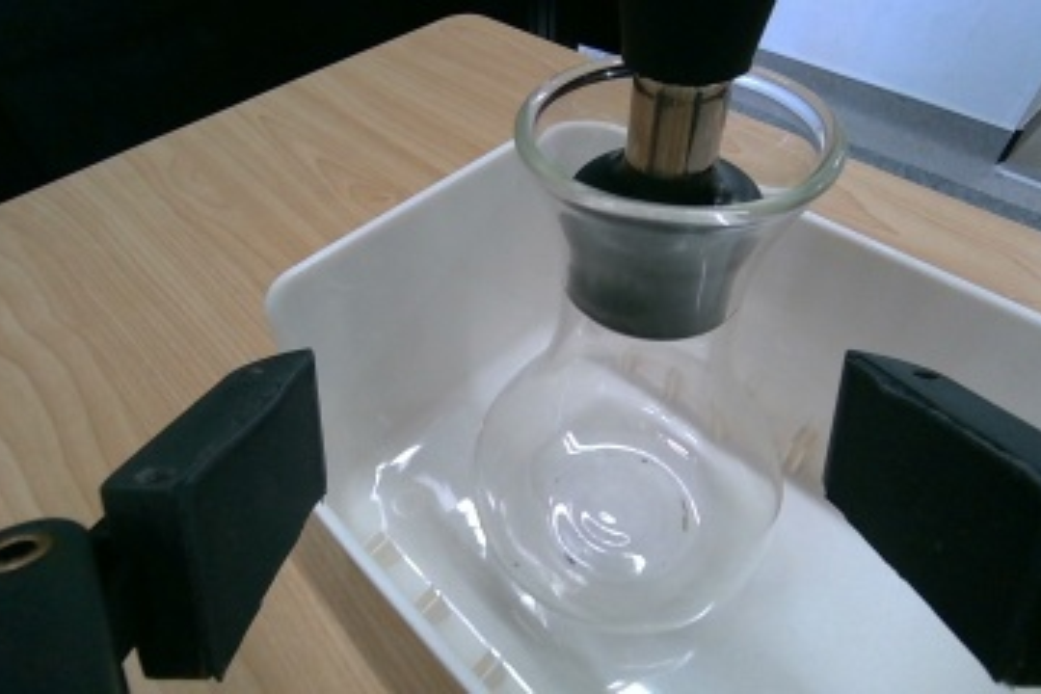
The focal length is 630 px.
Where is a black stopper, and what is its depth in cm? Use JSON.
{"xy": [689, 36], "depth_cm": 8.7}
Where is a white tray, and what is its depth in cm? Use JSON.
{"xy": [414, 305], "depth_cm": 20.4}
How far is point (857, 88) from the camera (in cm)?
145.3
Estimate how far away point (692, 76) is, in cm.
9.1
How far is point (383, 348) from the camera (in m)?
0.20
